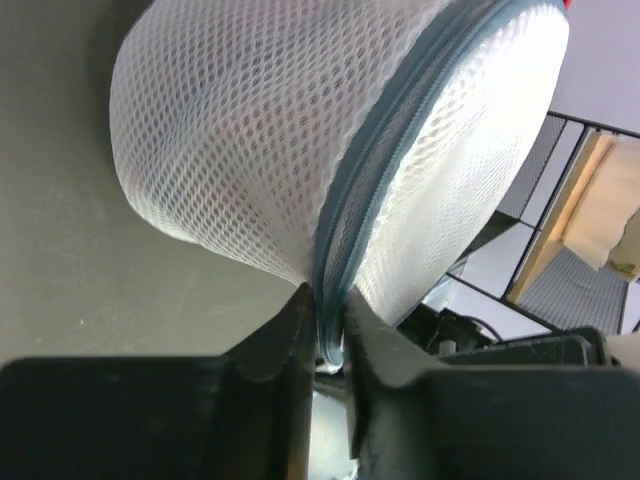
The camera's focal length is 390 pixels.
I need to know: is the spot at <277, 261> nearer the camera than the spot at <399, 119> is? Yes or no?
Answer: no
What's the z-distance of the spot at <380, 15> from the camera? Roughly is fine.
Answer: Close to 11 centimeters.
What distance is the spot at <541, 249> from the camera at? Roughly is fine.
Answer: 32 centimeters.
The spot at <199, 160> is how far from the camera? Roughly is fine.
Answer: Approximately 13 centimeters.
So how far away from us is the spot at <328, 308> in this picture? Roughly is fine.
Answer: The spot at <328, 308> sits about 13 centimeters away.
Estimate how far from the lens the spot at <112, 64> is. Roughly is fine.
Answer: Its depth is about 18 centimeters.
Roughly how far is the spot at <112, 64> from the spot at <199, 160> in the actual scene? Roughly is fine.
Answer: 9 centimeters or so.
